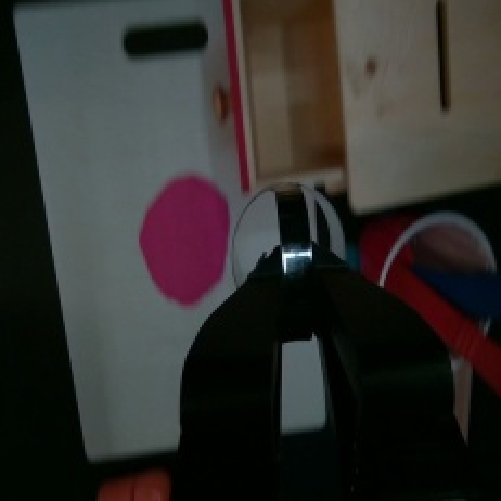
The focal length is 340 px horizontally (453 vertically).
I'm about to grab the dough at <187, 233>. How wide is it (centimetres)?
About 8.7 cm.
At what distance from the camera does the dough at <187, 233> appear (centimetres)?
34.8 cm or so.
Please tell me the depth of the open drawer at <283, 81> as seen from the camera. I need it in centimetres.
Roughly 33.1 cm from the viewpoint.
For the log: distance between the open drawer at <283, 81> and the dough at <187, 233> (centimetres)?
About 14.9 cm, straight-line.
